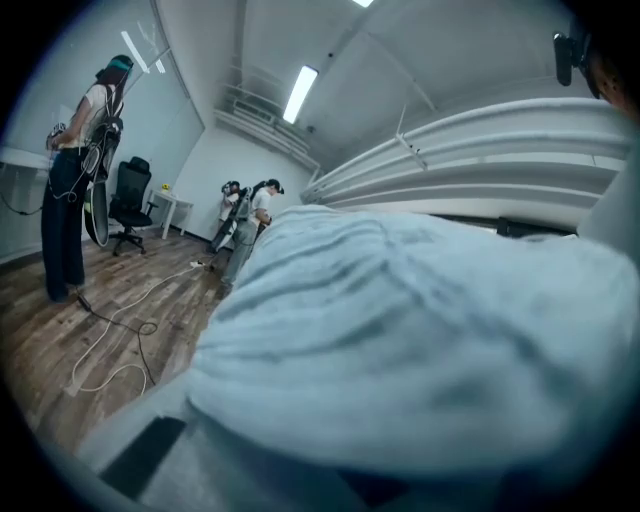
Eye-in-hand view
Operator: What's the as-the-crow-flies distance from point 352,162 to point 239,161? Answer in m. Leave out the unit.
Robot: 2.82
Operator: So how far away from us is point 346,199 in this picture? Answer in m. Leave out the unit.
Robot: 2.61
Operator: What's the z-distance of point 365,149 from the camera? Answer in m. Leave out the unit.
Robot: 2.44
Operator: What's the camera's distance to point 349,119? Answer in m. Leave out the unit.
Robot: 2.12
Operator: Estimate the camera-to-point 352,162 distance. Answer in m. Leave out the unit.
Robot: 1.56
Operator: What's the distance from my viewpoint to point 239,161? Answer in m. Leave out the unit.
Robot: 2.85
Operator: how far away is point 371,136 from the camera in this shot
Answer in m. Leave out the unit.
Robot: 2.32
